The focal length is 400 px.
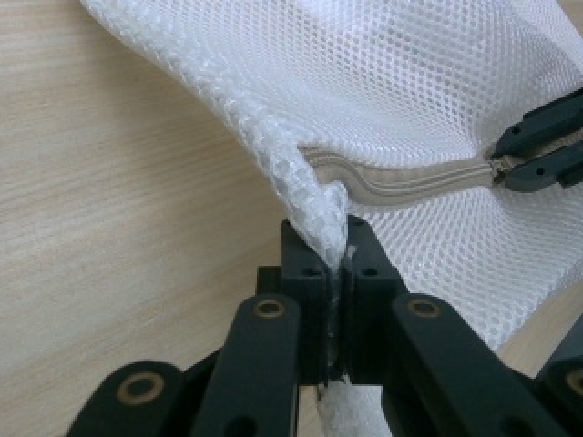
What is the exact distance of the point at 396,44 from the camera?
197 millimetres

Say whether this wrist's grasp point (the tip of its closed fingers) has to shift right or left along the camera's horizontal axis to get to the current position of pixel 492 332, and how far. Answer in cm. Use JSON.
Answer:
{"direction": "right", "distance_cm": 5.8}

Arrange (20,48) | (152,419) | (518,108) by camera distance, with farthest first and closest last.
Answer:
(518,108) → (20,48) → (152,419)

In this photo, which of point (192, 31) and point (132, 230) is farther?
point (192, 31)

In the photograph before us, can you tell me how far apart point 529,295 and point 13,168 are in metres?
0.19

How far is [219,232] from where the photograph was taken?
0.460 ft

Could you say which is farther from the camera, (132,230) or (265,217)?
(265,217)

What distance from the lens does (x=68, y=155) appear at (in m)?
0.13

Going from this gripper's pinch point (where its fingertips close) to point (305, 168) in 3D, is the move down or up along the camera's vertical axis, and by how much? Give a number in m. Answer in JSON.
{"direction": "up", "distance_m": 0.019}

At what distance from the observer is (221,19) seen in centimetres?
16.8

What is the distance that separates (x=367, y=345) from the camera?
0.08 meters

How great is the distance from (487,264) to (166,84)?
14.7 cm

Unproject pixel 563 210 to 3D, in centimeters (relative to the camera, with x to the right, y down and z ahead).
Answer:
(13.1, -0.4, 19.0)

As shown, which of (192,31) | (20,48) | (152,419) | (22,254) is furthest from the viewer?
(192,31)

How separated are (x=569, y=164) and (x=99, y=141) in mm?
181

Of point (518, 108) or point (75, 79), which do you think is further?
point (518, 108)

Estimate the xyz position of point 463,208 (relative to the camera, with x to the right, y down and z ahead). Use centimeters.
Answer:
(7.5, -0.4, 17.2)

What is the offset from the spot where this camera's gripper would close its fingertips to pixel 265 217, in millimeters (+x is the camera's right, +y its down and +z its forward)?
(-19, -8, 37)

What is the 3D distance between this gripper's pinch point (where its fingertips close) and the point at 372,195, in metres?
0.04

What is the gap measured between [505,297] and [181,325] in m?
0.12

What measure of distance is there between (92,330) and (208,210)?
5.3cm

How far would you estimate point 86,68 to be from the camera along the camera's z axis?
0.14 metres

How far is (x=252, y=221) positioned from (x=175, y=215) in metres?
0.03

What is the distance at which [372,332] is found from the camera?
7.8cm

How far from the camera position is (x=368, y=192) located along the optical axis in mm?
143

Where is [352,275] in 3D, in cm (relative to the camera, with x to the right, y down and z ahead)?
(1.2, 1.1, 7.9)

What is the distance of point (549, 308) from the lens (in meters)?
0.20
